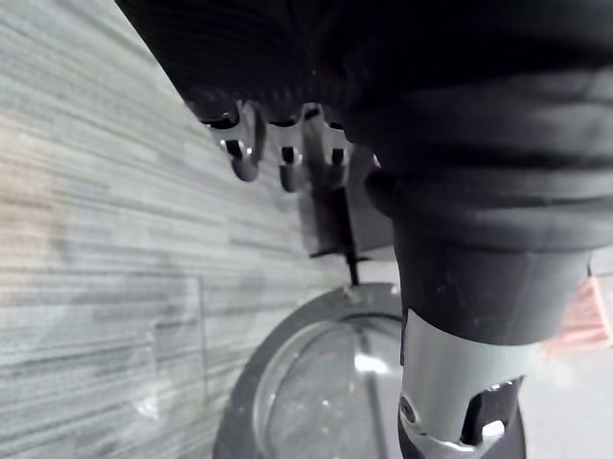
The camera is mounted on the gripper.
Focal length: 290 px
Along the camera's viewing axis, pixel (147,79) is 0.800 m out.
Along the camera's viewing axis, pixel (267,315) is 0.980 m out.
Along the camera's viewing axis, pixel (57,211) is 0.548 m out.
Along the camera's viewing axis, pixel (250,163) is 0.231 m out.
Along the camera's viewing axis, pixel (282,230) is 1.192 m out.
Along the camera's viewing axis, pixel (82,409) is 0.505 m out.
